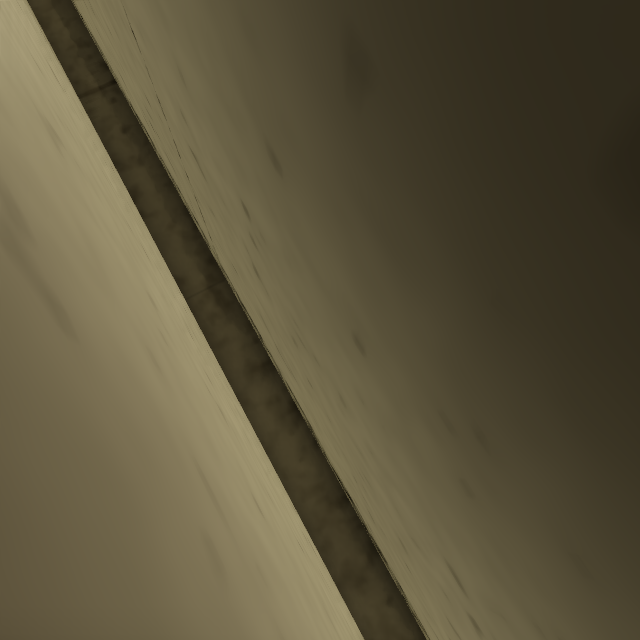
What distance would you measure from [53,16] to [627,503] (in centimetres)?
176.3

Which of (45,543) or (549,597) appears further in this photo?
(549,597)

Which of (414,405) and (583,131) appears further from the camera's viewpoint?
(414,405)

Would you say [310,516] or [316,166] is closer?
[316,166]

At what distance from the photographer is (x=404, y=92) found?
0.149 m

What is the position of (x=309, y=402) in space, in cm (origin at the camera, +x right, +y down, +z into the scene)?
(-1.6, 12.4, 87.9)

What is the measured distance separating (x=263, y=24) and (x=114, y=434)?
16.8 cm

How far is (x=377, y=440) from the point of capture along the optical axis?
1.523 feet

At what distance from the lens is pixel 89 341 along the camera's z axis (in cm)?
15.4

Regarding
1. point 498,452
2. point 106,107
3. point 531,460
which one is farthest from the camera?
point 106,107

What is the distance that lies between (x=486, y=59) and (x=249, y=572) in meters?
0.180

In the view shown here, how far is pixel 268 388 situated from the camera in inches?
48.00

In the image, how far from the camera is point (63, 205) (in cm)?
23.7

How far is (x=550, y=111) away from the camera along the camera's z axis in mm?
104

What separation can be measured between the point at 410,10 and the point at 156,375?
0.169m

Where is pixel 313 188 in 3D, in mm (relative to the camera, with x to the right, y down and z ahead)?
(-3, -61, 272)

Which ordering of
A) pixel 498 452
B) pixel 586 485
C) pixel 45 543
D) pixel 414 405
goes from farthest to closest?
1. pixel 414 405
2. pixel 498 452
3. pixel 586 485
4. pixel 45 543

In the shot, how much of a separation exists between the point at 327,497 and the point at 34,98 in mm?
955

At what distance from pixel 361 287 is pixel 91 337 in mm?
148

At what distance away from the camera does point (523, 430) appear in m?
0.186

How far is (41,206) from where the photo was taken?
188mm

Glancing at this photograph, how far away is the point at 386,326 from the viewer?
0.274 m

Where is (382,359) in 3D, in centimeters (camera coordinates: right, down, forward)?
(3.3, 2.1, 31.4)
